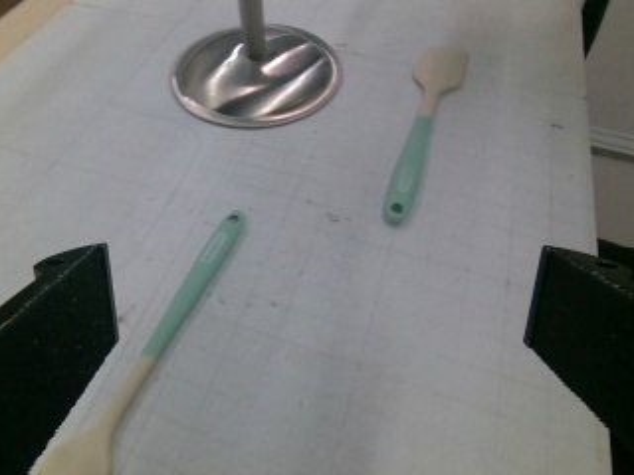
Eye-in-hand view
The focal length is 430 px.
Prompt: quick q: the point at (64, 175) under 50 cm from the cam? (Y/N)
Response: Y

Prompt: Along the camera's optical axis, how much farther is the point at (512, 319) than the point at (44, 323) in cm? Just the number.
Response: 18.9

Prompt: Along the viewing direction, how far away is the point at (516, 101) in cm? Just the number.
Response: 36.5

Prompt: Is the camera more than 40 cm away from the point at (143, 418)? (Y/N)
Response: N

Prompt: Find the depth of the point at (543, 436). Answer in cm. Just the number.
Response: 22.1

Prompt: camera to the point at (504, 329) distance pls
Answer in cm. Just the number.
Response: 25.2

